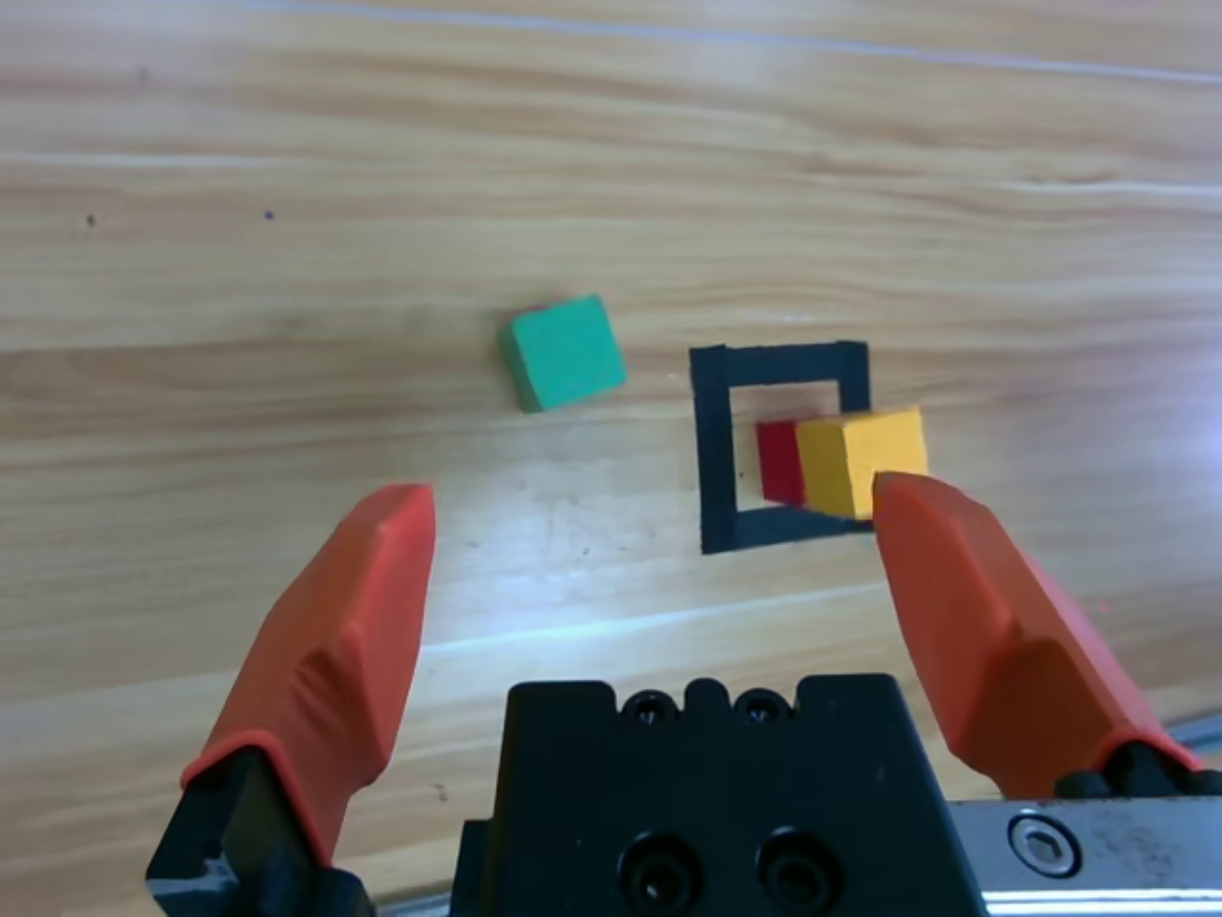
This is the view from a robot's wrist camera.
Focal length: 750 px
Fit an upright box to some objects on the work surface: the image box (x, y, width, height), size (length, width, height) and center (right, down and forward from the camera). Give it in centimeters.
1. red cube: [756, 420, 50, 88], [4.0, 0.6, 3.6], [8.2, 0.2, 36.9] cm

